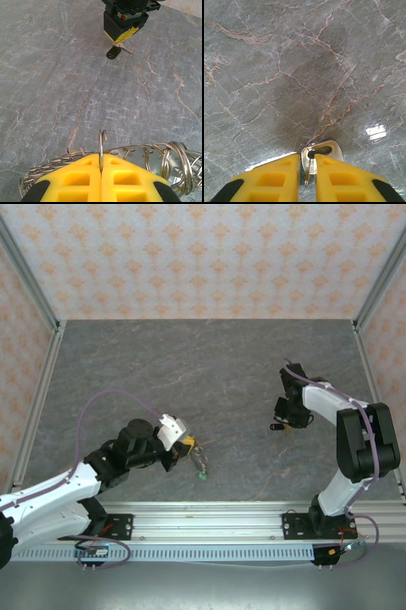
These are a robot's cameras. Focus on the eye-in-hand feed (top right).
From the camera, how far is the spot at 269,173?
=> approx. 2.8 in
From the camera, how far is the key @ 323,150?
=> approx. 3.9 in
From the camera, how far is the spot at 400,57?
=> approx. 3.2 in
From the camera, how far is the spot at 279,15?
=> approx. 3.2 in
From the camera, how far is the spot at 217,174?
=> approx. 4.4 in
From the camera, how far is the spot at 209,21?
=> approx. 3.3 in
